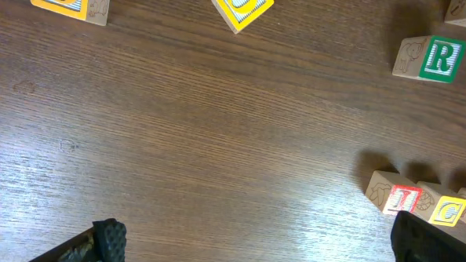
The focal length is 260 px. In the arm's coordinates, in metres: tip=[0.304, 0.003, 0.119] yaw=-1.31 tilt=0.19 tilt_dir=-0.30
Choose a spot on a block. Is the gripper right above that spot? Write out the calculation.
Block: at (431, 54)
Spot straight below the gripper: (234, 136)
Gap right in the picture ≈ 0.144 m
Gap up in the picture ≈ 0.069 m
Picture right, in the arm's axes = (cos(yaw), sin(yaw)) = (cos(-1.31), sin(-1.31)) = (0.258, -0.966)
Picture up, in the arm's axes = (-sin(yaw), cos(yaw)) = (0.966, 0.258)
Move = gap right · picture right + gap up · picture up = 0.144 · (0.258, -0.966) + 0.069 · (0.966, 0.258) = (0.104, -0.121) m
New position = tip + move = (0.304, 0.003) + (0.104, -0.121) = (0.408, -0.118) m
Distance to move = √(0.104² + (-0.121)²) = 0.160 m
Lined up (within 0.02 m)? 0.160 ≥ 0.02, so no
